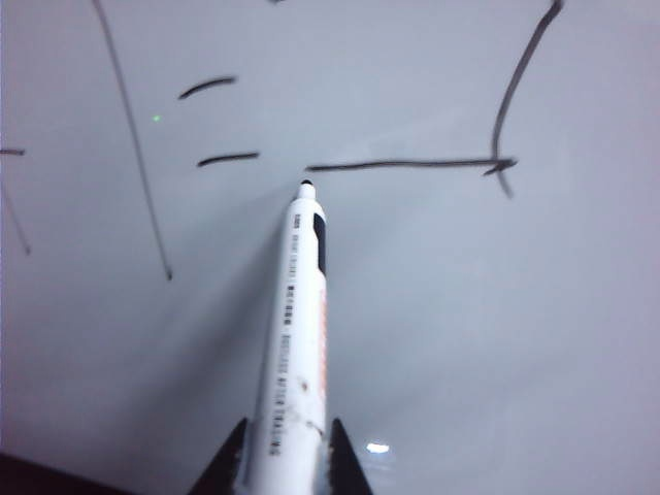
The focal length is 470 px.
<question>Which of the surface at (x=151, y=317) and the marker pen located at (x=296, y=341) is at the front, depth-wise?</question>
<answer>marker pen located at (x=296, y=341)</answer>
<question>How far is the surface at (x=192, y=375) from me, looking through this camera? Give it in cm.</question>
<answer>27.3</answer>
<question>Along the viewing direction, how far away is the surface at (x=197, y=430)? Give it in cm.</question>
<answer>30.0</answer>
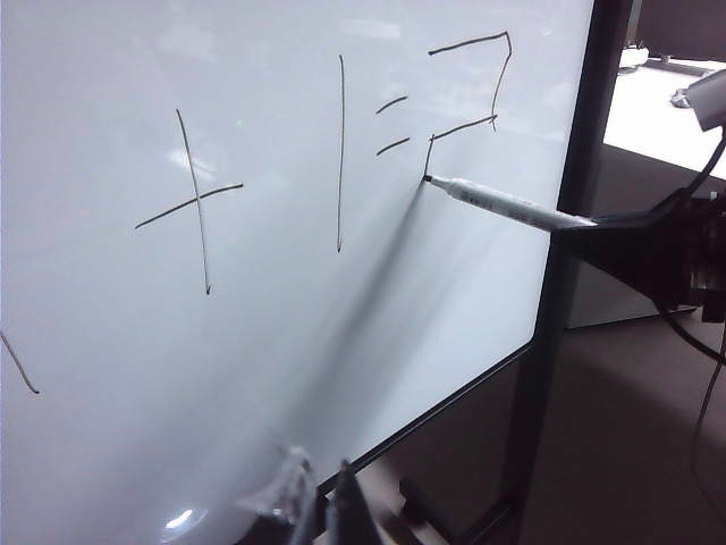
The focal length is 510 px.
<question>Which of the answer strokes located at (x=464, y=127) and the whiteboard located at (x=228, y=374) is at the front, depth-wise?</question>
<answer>whiteboard</answer>
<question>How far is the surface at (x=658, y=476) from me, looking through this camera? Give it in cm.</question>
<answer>117.0</answer>
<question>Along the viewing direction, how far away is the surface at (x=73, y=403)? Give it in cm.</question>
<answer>28.1</answer>
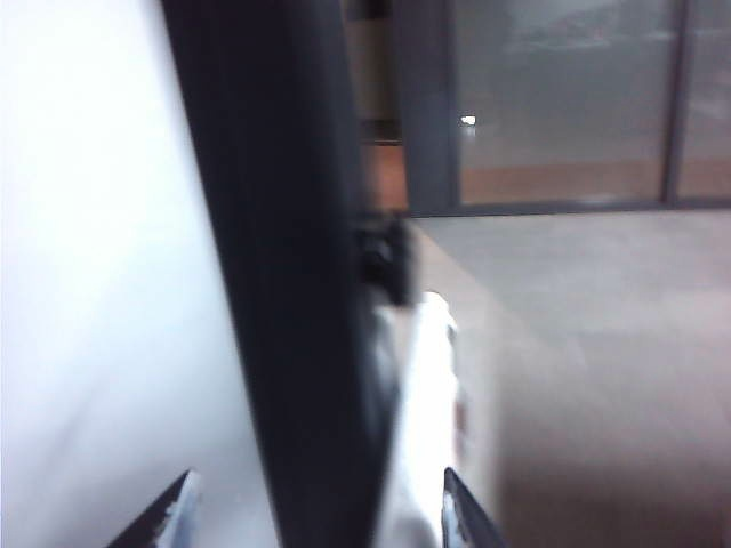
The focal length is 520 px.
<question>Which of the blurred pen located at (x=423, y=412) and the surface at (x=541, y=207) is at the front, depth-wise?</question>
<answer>blurred pen located at (x=423, y=412)</answer>
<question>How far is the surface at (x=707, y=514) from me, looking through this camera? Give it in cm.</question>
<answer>105.0</answer>
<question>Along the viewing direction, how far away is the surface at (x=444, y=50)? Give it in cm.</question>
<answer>239.8</answer>
